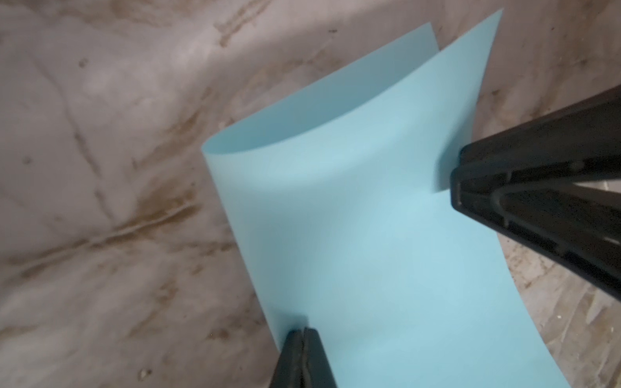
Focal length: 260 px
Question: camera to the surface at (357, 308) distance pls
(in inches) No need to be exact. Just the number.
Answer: 4

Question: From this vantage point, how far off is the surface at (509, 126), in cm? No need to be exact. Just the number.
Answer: 11

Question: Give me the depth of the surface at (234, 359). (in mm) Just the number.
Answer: 91

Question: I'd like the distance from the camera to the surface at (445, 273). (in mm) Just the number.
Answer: 108

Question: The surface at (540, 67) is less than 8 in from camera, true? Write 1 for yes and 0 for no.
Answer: 1

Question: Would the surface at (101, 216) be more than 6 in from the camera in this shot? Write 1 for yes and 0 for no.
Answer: 0

